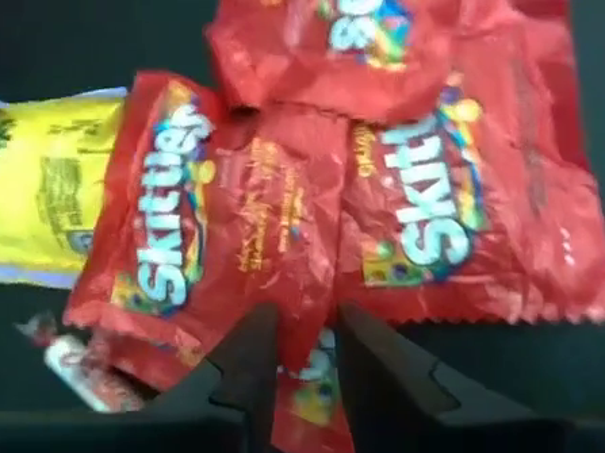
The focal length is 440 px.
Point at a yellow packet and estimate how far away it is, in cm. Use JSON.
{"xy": [37, 183], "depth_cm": 14.5}
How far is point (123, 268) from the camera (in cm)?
11.5
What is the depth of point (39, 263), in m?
0.147
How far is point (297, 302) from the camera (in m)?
0.100
